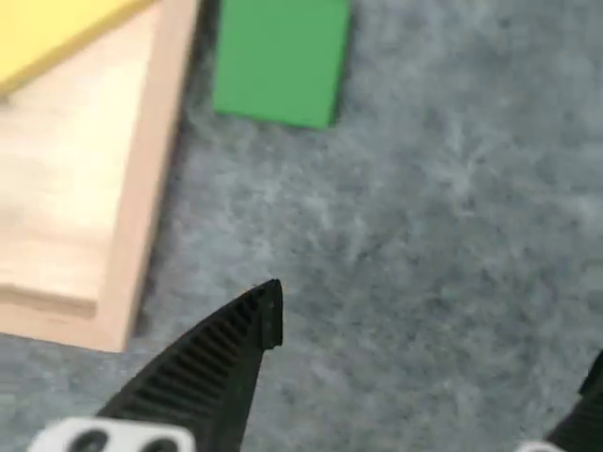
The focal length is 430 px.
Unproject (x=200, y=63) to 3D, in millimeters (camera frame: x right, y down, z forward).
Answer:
(-32, -52, 141)

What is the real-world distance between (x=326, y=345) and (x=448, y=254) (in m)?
0.054

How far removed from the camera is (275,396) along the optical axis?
154 mm

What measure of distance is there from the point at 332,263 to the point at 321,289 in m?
0.010

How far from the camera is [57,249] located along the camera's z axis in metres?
0.141

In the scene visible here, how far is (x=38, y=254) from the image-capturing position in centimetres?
14.1

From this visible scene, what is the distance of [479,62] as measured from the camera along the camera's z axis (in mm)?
146

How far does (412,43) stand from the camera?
14.3 cm

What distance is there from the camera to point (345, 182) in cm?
14.6

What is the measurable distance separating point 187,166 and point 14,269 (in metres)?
0.066

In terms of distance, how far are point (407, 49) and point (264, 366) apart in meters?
0.120

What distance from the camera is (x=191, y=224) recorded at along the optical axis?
145 millimetres

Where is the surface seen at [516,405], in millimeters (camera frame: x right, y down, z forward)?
(82, 69, 161)

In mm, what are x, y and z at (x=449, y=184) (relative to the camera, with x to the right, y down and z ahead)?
(53, -13, 149)

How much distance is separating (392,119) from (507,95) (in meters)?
0.041

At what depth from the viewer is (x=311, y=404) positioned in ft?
0.512

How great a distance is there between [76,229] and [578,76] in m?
0.178

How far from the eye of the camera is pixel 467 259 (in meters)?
0.153
